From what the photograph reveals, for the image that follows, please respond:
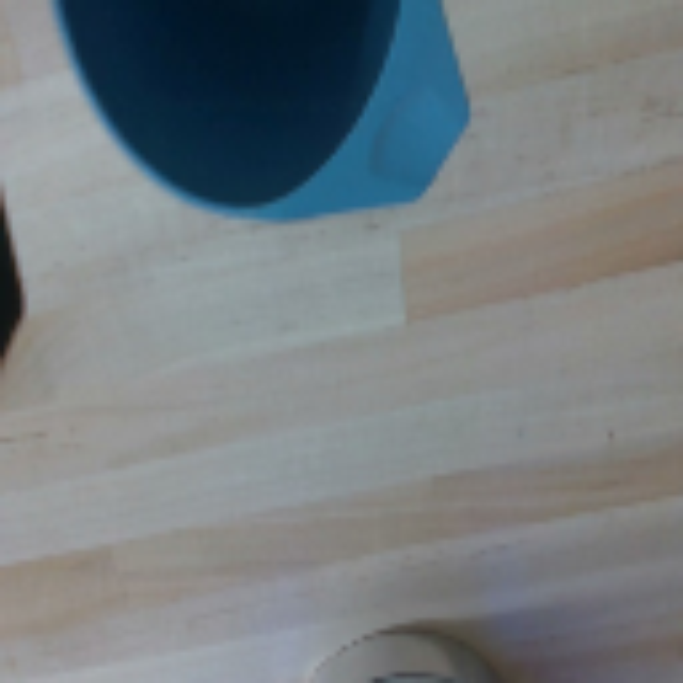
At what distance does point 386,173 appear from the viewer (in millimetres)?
170

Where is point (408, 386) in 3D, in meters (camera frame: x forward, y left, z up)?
(0.308, -0.031, -0.017)

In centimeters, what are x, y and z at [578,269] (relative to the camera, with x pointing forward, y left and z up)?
(28.3, -10.1, 2.3)

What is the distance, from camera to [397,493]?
33.6 centimetres

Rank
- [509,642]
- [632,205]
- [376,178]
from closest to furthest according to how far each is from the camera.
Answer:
[376,178] < [632,205] < [509,642]

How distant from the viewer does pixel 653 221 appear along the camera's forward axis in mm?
274

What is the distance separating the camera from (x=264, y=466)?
0.328 m

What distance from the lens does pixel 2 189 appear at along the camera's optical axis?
26.7cm

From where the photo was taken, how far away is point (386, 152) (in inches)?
6.53

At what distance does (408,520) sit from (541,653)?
0.371 feet

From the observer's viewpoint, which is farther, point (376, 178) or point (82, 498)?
point (82, 498)

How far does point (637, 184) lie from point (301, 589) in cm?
22.8

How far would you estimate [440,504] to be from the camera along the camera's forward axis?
1.113 ft

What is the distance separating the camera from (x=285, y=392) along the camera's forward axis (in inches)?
12.16

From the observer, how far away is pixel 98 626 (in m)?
0.374

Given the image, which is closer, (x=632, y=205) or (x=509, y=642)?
(x=632, y=205)

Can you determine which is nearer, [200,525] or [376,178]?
[376,178]

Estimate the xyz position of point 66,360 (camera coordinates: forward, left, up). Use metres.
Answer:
(0.300, 0.125, -0.007)

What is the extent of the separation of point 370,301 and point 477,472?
9.3 cm

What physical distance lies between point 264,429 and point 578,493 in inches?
6.34

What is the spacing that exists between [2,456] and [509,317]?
246 mm

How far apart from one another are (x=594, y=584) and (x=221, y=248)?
0.802 feet

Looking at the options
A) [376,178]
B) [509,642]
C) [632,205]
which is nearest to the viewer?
[376,178]
